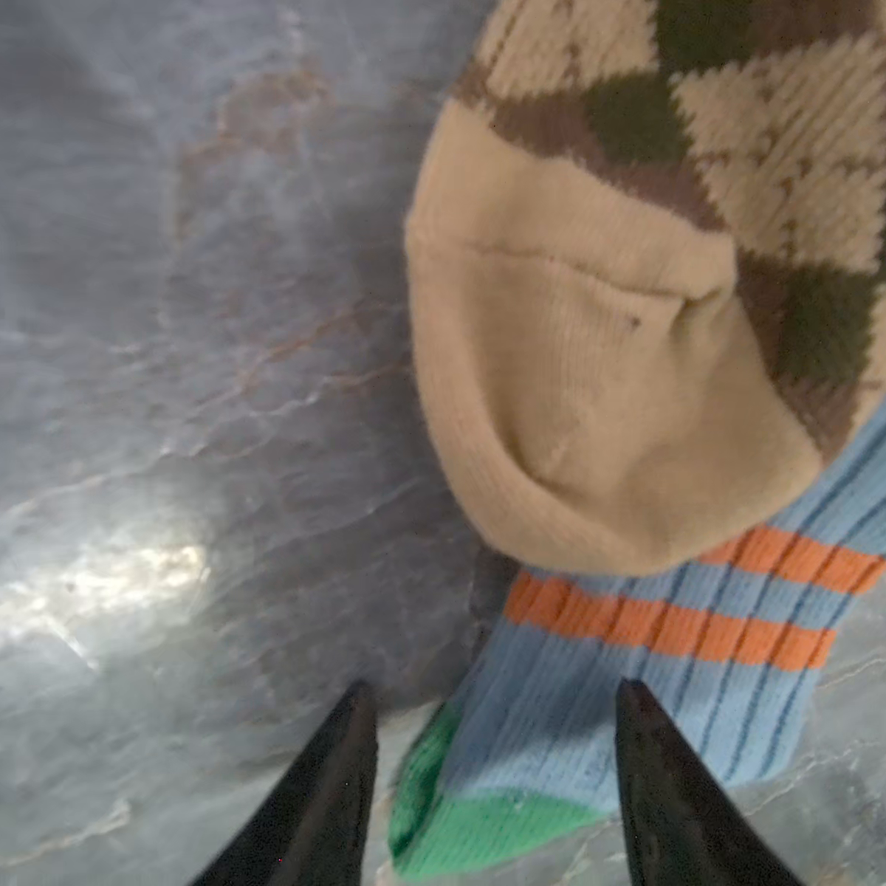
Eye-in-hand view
gripper-frame in-plane TCP move to the tan argyle knit sock located at (585, 368): Right: 0.012 m / up: 0.064 m
depth at the tan argyle knit sock located at (585, 368): 0.069 m
